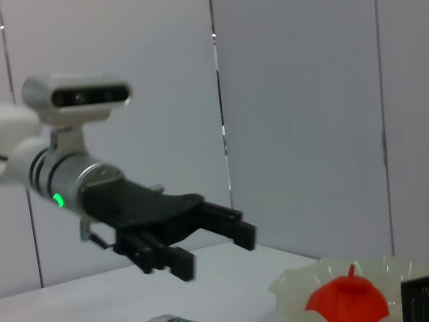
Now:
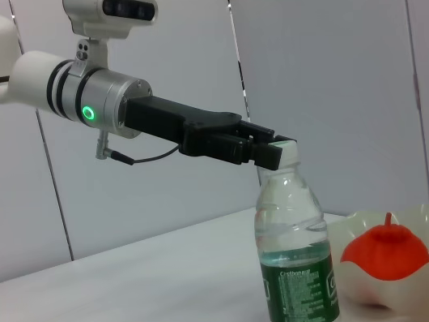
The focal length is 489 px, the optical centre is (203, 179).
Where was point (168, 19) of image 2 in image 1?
[155, 58]
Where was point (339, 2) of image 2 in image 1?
[317, 59]
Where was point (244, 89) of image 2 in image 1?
[223, 125]
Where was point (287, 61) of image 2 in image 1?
[266, 107]
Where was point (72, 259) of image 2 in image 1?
[42, 285]
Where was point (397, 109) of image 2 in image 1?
[365, 162]
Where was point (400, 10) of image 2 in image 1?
[372, 72]
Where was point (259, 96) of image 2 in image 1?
[237, 137]
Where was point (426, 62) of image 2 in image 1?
[393, 123]
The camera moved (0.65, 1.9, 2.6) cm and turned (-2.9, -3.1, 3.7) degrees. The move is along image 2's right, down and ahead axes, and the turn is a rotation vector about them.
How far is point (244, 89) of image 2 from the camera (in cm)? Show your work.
Same point in image 1: (223, 125)
Lens distortion: small
With the camera's turn undone = (223, 125) rotated by (2.9, 3.1, -3.7) degrees = (245, 98)
Shift in y = 98 - 89 = 9 px, too small to triangulate
Estimated depth: about 98.8 cm
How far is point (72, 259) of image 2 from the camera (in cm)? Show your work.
Same point in image 1: (42, 285)
Lens distortion: small
With the camera's turn undone = (42, 285) rotated by (2.9, 3.1, -3.7) degrees = (78, 267)
Shift in y = 267 - 259 = 8 px, too small to triangulate
Estimated depth: about 86.8 cm
